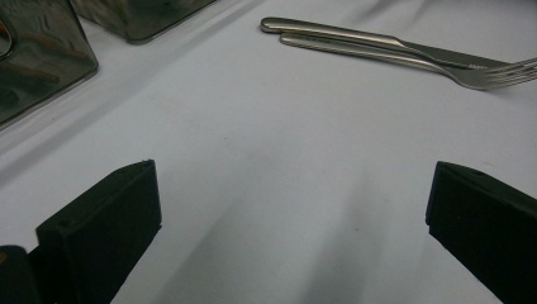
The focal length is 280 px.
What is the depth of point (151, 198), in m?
0.081
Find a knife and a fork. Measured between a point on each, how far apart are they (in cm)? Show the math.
Knife: pixel (275, 24), depth ≈ 21.7 cm
Fork: pixel (484, 79), depth ≈ 20.3 cm
Offset across the image ≈ 16.2 cm
Depth offset = 21.7 - 20.3 = 1.4 cm
Straight-line distance = sqrt(offset across the image^2 + depth offset^2) = sqrt(16.2^2 + 1.4^2) = 16.3 cm
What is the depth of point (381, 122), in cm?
17.3
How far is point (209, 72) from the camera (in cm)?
18.5
